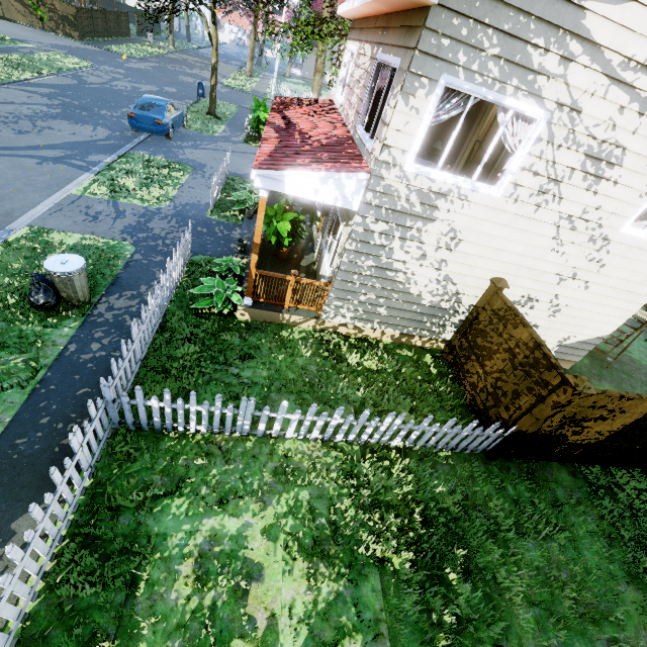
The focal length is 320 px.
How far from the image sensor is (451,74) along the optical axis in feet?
15.8

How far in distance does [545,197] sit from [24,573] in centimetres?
974

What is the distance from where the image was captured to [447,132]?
856 cm

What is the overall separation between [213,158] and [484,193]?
13643 mm

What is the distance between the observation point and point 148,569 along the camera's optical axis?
407 cm

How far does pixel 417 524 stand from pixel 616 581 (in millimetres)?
3606

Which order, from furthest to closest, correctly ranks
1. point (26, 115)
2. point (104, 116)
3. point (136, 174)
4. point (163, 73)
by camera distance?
point (163, 73), point (104, 116), point (26, 115), point (136, 174)

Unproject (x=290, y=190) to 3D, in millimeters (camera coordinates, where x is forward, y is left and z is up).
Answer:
(5848, 594, 2403)

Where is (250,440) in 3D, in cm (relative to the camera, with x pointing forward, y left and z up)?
(559, 127, -202)

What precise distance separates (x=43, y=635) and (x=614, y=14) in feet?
34.3

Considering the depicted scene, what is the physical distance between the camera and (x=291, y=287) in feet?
24.4

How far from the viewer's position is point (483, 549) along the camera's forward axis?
17.4 feet

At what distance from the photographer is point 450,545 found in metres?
5.10

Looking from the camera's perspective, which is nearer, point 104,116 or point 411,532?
point 411,532

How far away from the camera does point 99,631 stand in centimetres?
355

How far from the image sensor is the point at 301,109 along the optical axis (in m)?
9.78

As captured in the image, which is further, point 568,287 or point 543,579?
point 568,287

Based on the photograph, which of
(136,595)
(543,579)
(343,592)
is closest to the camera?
(136,595)

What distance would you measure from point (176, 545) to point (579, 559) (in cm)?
655

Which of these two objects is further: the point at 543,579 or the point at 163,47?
the point at 163,47

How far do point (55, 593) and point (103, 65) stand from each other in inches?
1283

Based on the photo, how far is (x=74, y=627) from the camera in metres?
3.59

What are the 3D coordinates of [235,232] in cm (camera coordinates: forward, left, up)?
(1078, 295, 305)
